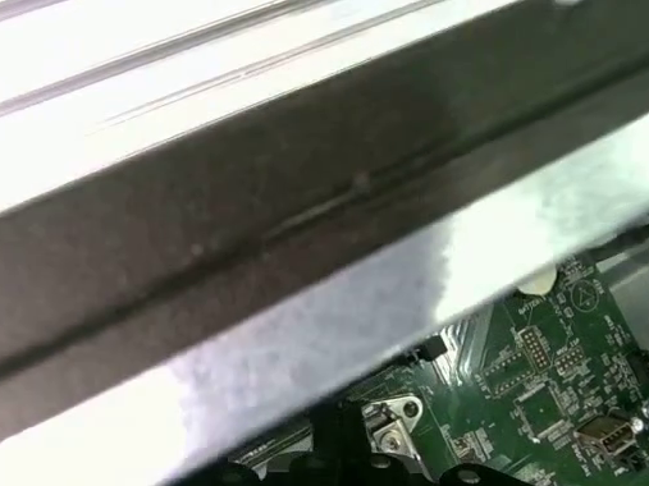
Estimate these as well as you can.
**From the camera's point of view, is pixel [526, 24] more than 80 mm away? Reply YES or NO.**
NO

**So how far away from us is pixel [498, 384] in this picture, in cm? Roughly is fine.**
19 cm

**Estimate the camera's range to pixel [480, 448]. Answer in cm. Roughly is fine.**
19 cm

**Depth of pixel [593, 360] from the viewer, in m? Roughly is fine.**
0.20 m

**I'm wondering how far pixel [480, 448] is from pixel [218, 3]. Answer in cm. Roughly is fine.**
21 cm

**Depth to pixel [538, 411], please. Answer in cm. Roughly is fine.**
19 cm

